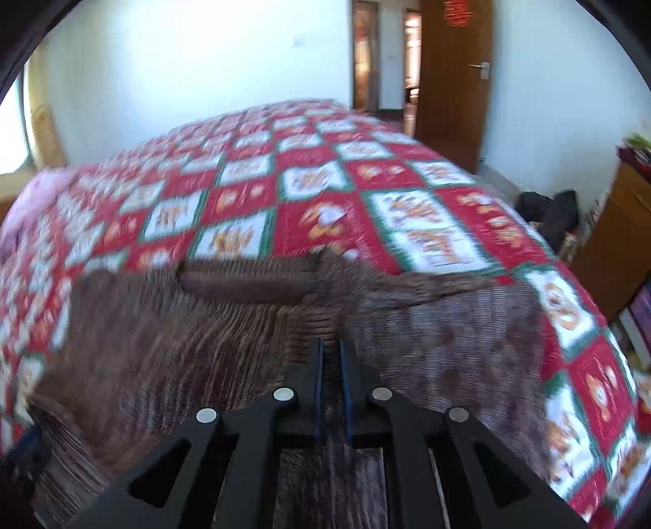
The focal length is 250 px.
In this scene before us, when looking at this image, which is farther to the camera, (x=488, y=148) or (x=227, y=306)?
(x=488, y=148)

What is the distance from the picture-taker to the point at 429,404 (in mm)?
102

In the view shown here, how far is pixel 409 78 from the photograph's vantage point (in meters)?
2.79

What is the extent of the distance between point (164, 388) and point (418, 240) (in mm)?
212

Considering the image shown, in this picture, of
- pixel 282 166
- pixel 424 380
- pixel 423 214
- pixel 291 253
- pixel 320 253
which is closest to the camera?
pixel 424 380

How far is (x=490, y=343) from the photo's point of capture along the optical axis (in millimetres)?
116

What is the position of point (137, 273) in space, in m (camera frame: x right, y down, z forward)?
(-0.161, -0.006, 0.166)

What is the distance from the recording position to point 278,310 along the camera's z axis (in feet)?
0.48

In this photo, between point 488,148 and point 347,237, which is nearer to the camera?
point 347,237

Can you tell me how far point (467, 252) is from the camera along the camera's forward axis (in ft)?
0.61

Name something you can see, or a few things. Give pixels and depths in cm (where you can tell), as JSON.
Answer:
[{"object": "wooden cabinet", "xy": [610, 244]}, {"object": "garment", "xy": [162, 345], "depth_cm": 12.9}, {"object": "bedspread", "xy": [325, 182], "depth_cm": 27.6}]

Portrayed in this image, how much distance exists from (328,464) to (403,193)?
256mm

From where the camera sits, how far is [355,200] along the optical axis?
245mm

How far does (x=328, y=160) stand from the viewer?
0.33 meters

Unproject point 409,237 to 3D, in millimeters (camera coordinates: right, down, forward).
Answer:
(67, -36, 201)

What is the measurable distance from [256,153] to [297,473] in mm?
435

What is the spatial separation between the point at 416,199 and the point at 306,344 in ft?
0.65

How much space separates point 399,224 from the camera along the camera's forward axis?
215mm
